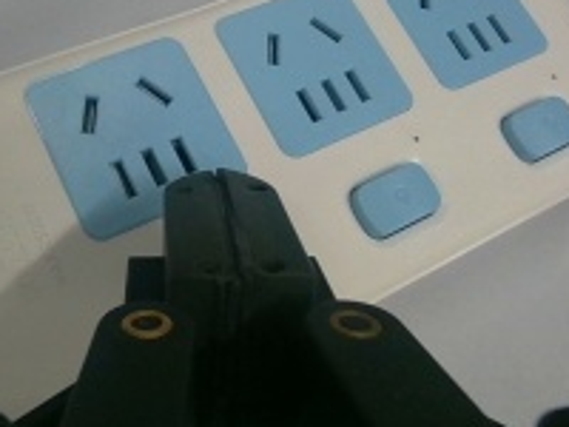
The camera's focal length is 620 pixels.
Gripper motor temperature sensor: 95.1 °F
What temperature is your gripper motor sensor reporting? My gripper motor sensor is reporting 95.1 °F.
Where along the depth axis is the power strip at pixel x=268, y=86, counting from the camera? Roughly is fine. 129 millimetres
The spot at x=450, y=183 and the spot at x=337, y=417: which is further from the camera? the spot at x=450, y=183
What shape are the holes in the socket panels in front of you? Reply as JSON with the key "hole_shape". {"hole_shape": "narrow slots"}
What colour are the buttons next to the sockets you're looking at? The buttons are light blue.
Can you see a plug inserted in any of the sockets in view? No, none are plugged in.
